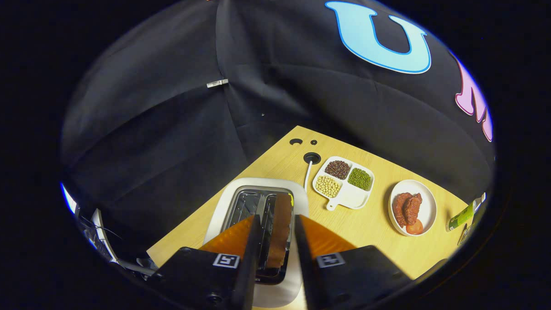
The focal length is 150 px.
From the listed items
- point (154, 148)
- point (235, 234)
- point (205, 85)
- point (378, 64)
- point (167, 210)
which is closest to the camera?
point (235, 234)

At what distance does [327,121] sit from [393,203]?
0.403m

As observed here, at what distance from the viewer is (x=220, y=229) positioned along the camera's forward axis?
0.483 feet

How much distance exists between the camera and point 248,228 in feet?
0.370

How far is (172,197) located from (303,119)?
765mm

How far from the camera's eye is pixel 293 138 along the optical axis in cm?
54.2

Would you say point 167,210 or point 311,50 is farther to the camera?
point 167,210

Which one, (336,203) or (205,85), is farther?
(205,85)

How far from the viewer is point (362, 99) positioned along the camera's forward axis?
0.385m

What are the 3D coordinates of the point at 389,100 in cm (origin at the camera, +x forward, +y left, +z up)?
(32.1, -33.5, 19.1)

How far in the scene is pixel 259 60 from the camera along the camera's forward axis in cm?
48.7

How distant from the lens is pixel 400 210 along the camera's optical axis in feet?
0.827

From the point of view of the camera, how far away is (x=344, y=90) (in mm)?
401

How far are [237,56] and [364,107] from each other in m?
0.537

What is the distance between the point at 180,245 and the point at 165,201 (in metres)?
0.457

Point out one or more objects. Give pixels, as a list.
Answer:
- bread slice (281, 226)

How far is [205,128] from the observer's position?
2.035 feet

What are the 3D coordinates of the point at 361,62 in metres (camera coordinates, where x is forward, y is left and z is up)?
(0.294, -0.240, 0.306)
